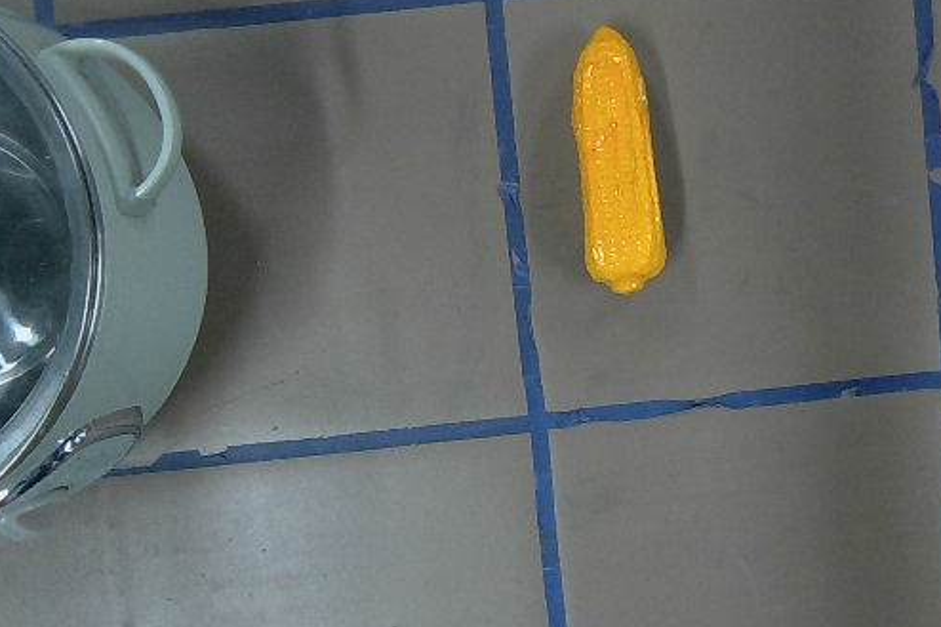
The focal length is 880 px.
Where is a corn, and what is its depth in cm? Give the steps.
Pixel: (625, 239)
Opposite edges: (603, 27), (629, 293)
Apparent size = sqrt((629 - 603)^2 + (293 - 27)^2) = 267 px
True size: about 13.9 cm
Depth = focal length * true size / apparent size = 880 * 13.9 / 267 = 45.8 cm
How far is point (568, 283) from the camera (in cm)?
48.9
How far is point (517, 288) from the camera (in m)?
0.489
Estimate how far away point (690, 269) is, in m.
0.491
